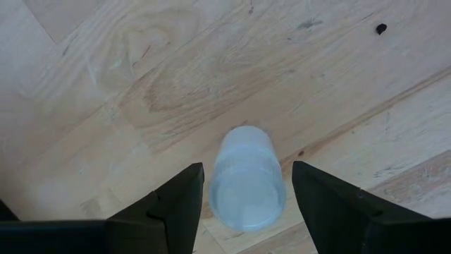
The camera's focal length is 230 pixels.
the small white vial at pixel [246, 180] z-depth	3.8 inches.
